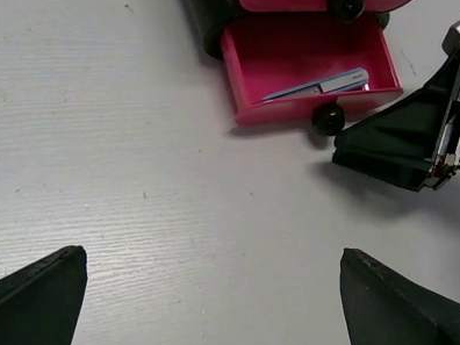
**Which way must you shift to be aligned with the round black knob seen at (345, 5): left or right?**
right

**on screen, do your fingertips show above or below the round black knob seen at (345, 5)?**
below

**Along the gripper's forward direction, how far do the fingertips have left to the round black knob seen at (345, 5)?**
0.272 metres

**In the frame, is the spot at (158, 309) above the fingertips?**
no

